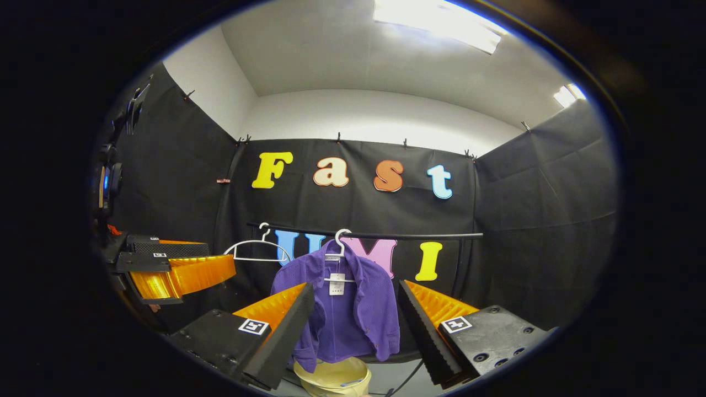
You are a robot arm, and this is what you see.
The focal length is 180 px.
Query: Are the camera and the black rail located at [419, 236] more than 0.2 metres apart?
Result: yes
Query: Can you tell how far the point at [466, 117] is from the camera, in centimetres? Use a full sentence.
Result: The camera sees the point at [466, 117] at a depth of 181 centimetres.
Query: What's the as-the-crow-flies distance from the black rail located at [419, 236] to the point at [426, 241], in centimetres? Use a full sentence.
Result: The vector from the black rail located at [419, 236] to the point at [426, 241] has a length of 66 centimetres.
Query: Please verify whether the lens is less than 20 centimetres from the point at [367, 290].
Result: no
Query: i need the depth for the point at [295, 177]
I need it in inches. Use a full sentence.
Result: The distance between the lens and the point at [295, 177] is 43 inches.
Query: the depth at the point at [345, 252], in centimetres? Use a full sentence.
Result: The point at [345, 252] lies at roughly 53 centimetres from the camera.
